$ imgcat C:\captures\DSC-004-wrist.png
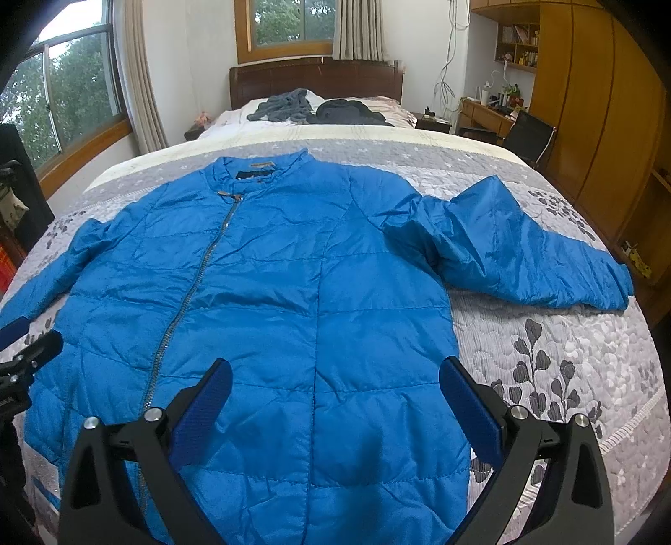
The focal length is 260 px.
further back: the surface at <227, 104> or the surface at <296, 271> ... surface at <227, 104>
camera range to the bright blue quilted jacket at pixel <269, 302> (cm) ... 21.1
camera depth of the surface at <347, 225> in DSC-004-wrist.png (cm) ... 26.6
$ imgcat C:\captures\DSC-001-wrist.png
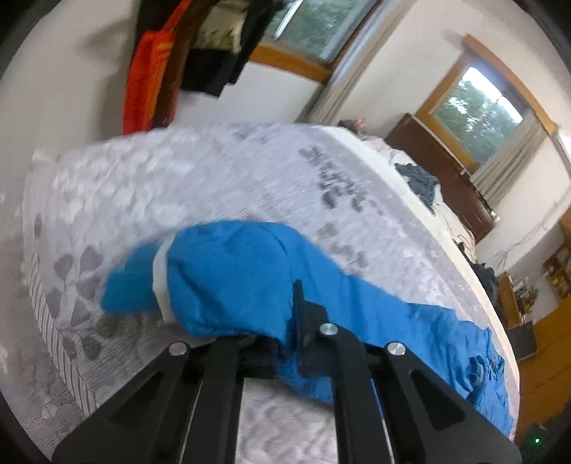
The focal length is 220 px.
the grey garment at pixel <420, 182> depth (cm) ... 187.7
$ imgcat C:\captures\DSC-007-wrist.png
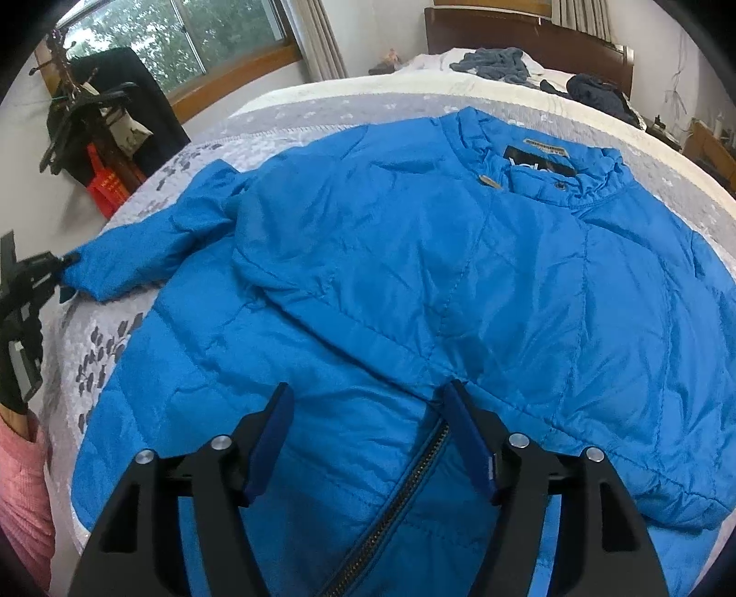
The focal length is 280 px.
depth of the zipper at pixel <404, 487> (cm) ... 9.5
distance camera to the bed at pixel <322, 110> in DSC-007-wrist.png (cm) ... 35.8
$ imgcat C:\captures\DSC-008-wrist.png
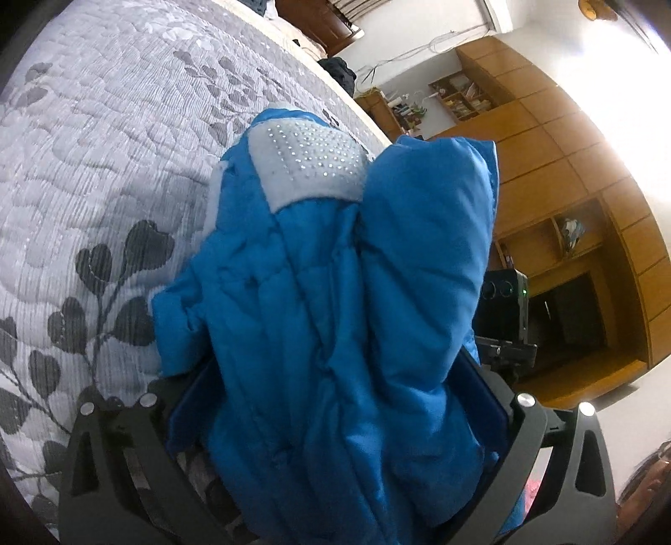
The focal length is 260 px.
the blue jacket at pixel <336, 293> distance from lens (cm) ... 6.9
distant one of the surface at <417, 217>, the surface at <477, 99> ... surface at <477, 99>
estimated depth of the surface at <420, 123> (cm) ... 271.9
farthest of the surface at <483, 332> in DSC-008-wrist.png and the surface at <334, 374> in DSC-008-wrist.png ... surface at <483, 332> in DSC-008-wrist.png
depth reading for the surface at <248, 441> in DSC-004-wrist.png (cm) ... 13.9
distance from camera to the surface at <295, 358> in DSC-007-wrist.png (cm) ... 13.0
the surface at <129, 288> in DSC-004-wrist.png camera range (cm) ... 21.8
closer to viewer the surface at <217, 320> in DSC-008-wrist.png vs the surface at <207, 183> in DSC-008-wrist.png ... surface at <217, 320> in DSC-008-wrist.png
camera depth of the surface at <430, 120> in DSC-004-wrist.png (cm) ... 202.7
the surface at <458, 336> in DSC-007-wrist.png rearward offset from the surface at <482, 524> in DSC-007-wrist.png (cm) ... 3.7
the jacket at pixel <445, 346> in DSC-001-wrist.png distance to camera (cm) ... 20.6
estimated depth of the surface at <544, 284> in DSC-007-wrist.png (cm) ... 11.5
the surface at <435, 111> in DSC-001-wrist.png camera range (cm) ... 194.2
